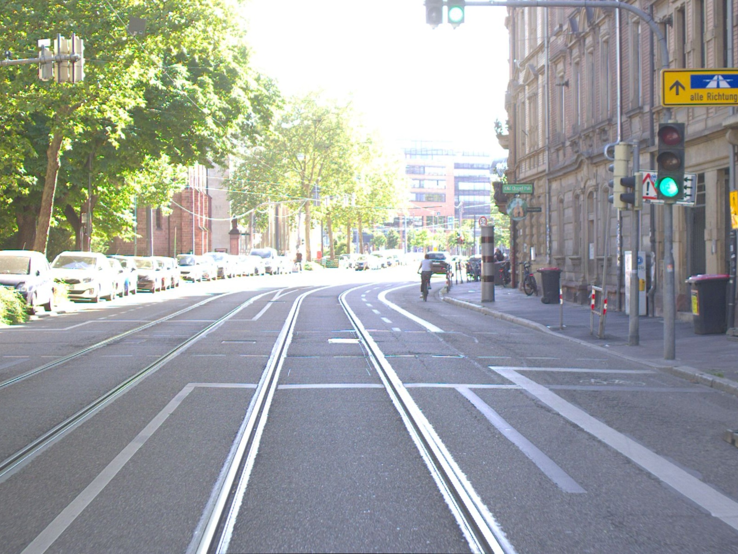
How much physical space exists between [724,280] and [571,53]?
70.4 feet

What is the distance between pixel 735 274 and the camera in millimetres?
28517

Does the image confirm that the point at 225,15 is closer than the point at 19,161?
Yes

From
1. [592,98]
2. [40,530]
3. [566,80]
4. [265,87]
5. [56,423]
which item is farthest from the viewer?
[265,87]

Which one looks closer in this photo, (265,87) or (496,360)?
(496,360)

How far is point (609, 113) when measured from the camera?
4252 cm

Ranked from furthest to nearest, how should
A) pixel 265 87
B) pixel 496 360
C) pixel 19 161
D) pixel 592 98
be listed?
1. pixel 265 87
2. pixel 19 161
3. pixel 592 98
4. pixel 496 360

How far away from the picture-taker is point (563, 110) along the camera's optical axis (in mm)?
51280

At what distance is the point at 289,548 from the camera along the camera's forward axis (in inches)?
327

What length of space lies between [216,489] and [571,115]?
134ft

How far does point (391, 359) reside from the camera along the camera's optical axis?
2274 cm

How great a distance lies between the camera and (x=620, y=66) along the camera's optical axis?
41.6m

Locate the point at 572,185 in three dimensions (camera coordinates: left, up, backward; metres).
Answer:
(-6.35, 2.82, -49.44)

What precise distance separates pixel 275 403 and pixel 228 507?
258 inches

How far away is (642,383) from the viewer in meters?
19.0

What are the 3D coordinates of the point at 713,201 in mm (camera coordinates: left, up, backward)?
(-6190, 1357, -28470)

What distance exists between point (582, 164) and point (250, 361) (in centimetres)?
2581

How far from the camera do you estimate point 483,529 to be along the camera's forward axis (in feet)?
29.7

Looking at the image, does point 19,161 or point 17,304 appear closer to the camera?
point 17,304

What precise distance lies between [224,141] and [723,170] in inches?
1465

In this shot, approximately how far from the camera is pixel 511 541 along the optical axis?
27.8 feet

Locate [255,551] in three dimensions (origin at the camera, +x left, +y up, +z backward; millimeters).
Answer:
(594, -1422, -8255)

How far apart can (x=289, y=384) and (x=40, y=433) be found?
5.42m
